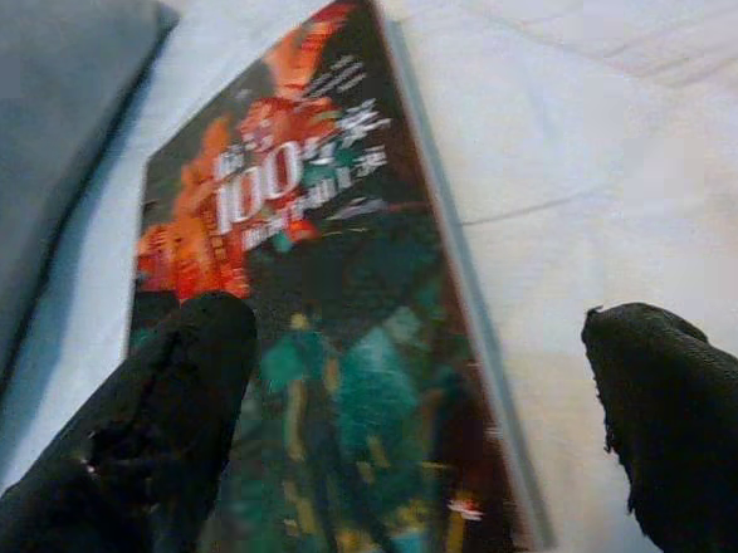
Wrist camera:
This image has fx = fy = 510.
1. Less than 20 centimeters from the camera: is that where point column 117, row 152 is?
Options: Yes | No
No
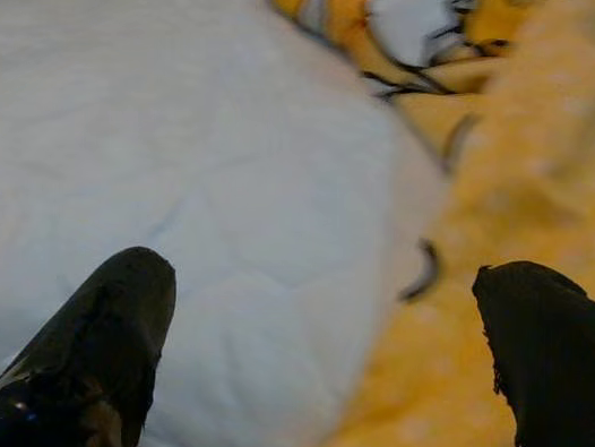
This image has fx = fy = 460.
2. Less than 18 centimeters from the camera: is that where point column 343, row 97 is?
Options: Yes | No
No
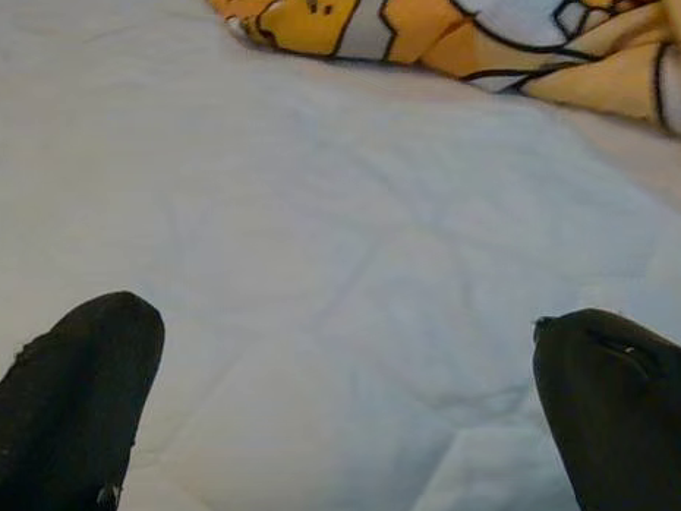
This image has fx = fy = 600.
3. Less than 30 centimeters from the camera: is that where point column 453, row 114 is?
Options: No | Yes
No
